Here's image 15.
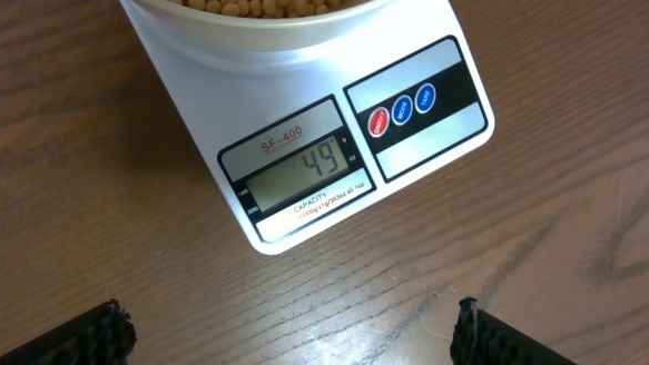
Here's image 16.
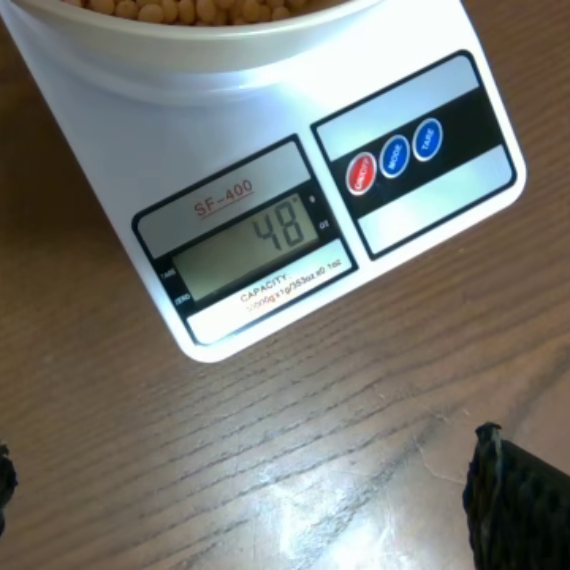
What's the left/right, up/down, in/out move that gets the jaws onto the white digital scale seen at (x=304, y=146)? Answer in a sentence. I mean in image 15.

The gripper-frame move from the fingertips to the white digital scale seen at (x=304, y=146) is 0.006 meters right, 0.016 meters up and 0.109 meters forward.

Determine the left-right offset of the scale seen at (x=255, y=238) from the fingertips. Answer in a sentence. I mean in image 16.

Measured left/right from the fingertips, the scale seen at (x=255, y=238) sits 0.006 meters right.

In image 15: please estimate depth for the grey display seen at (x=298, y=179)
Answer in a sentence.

The distance from the camera to the grey display seen at (x=298, y=179) is 0.189 meters.

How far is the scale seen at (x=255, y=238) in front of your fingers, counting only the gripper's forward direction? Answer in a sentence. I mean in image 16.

Moving straight along its axis, the tool tip reaches the level of the scale seen at (x=255, y=238) after 0.106 meters.

